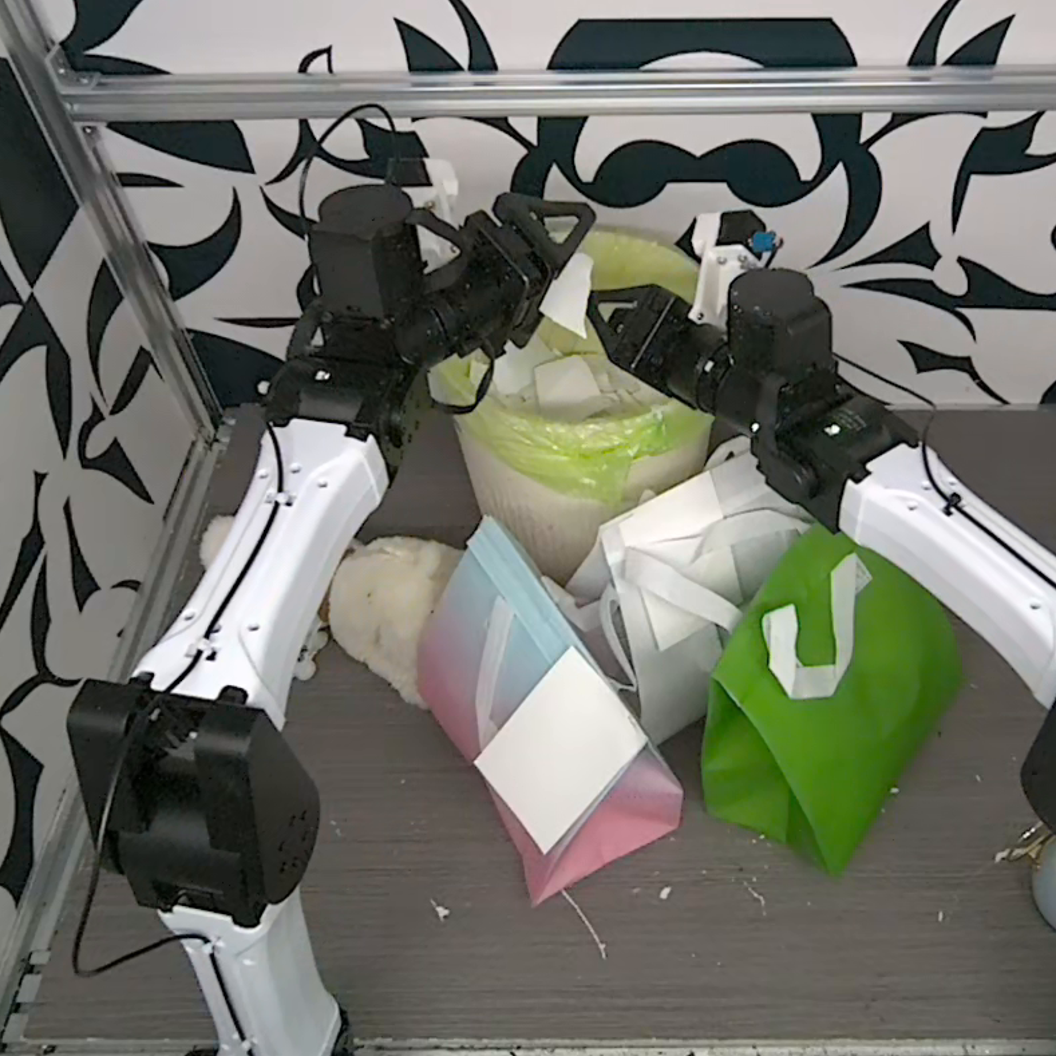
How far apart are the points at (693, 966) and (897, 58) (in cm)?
83.7
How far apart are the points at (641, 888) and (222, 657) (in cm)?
50.1
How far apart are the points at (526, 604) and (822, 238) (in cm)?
57.1
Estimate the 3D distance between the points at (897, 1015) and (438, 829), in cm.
41.6
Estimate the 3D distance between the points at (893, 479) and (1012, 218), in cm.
60.8
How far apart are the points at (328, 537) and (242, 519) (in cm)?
4.5
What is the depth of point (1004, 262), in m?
1.147
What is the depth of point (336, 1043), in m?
0.665
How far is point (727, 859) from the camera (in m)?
0.890
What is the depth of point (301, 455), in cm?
57.1
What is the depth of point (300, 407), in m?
0.594
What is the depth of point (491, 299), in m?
0.703
